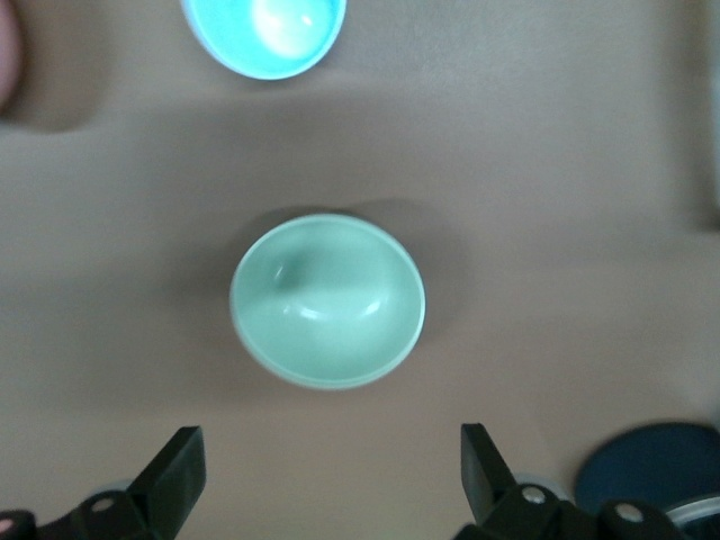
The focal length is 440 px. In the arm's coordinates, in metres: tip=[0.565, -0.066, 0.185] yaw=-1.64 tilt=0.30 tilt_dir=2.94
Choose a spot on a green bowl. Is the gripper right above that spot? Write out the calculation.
Green bowl: at (329, 293)
Where the gripper would land: (355, 255)
Offset right in the image ≈ -0.022 m
Offset up in the image ≈ -0.033 m
Image right, in the arm's axes = (cos(yaw), sin(yaw)) = (cos(-1.64), sin(-1.64)) = (-0.069, -0.998)
Image up, in the arm's axes = (-sin(yaw), cos(yaw)) = (0.998, -0.069)
Move = offset right × image right + offset up × image up = -0.022 × (-0.069, -0.998) + (-0.033) × (0.998, -0.069) = (-0.031, 0.024) m
New position = tip + move = (0.565, -0.066) + (-0.031, 0.024) = (0.534, -0.042) m
Distance to move = √((-0.031)² + 0.024²) = 0.039 m
Lined up (within 0.02 m)? 0.039 ≥ 0.02, so no
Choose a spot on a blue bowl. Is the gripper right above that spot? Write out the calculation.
Blue bowl: at (268, 39)
Where the gripper would land: (355, 255)
Offset right in the image ≈ -0.056 m
Offset up in the image ≈ 0.146 m
Image right, in the arm's axes = (cos(yaw), sin(yaw)) = (cos(-1.64), sin(-1.64)) = (-0.069, -0.998)
Image up, in the arm's axes = (-sin(yaw), cos(yaw)) = (0.998, -0.069)
Move = offset right × image right + offset up × image up = -0.056 × (-0.069, -0.998) + 0.146 × (0.998, -0.069) = (0.150, 0.046) m
New position = tip + move = (0.565, -0.066) + (0.150, 0.046) = (0.715, -0.020) m
Distance to move = √(0.150² + 0.046²) = 0.157 m
Lined up (within 0.02 m)? 0.157 ≥ 0.02, so no
